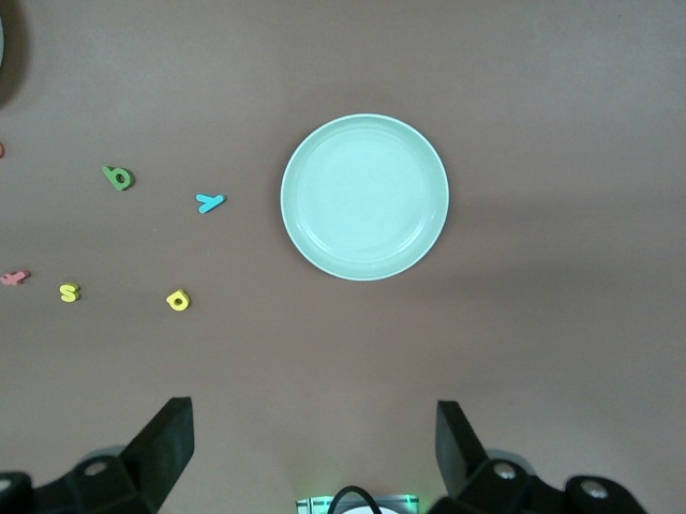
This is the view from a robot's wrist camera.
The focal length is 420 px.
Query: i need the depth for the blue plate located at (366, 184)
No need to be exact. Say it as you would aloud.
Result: Fifty centimetres.
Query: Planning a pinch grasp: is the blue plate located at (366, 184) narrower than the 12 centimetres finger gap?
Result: No.
